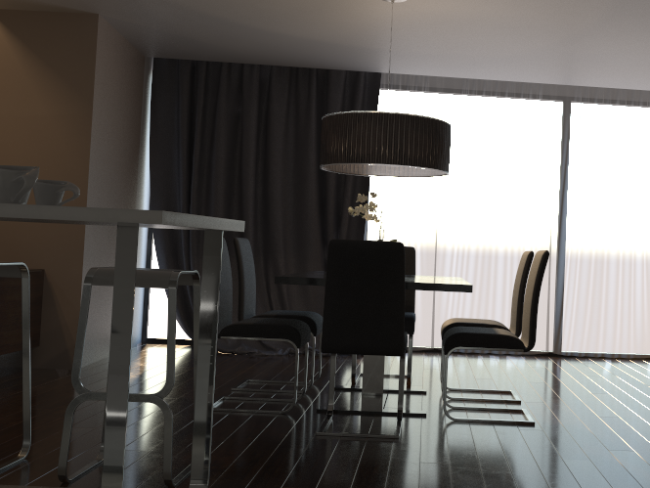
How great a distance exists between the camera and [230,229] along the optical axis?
3103 millimetres

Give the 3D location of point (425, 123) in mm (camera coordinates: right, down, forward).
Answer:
(588, -703, 4982)

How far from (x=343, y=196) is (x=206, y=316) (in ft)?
15.7

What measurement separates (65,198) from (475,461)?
3.74m

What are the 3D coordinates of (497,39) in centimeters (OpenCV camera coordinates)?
(125, -149, 612)

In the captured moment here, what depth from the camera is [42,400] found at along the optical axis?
5.08 m

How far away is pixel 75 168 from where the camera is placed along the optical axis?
631 centimetres

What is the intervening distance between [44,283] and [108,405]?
12.9 ft

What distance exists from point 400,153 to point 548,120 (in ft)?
11.6

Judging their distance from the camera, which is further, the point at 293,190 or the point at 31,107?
the point at 293,190

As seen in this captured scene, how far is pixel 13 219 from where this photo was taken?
2.96 metres

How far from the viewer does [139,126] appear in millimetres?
7592

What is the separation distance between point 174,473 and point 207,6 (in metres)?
3.43

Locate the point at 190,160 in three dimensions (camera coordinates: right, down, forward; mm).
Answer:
(-1192, -749, 7938)

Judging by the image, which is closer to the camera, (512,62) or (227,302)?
(227,302)

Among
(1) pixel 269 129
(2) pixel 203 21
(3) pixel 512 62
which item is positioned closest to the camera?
(2) pixel 203 21

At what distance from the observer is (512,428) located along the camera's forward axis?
454 centimetres

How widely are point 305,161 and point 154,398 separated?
472 cm

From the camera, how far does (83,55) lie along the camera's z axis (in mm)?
6318

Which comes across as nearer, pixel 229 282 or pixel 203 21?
pixel 229 282

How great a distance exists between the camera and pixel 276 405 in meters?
5.09

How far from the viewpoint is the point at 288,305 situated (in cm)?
781

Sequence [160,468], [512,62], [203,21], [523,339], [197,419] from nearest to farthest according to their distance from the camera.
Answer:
[197,419] < [160,468] < [523,339] < [203,21] < [512,62]
